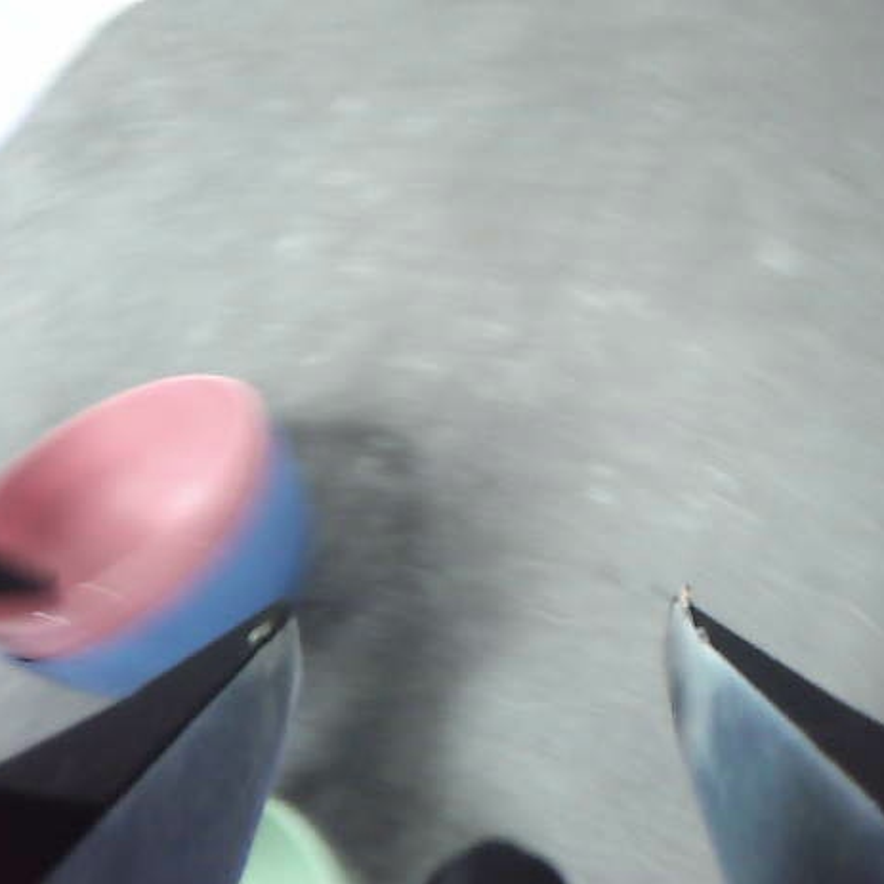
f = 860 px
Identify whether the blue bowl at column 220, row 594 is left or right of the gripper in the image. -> left
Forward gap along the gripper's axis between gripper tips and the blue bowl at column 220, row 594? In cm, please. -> 17 cm
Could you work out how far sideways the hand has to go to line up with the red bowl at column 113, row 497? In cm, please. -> left by 17 cm
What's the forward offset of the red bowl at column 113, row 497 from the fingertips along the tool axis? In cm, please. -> 26 cm
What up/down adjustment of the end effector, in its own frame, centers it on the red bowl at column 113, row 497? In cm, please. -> down by 9 cm
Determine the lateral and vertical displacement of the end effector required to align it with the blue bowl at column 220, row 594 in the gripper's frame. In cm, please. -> left by 10 cm / down by 9 cm
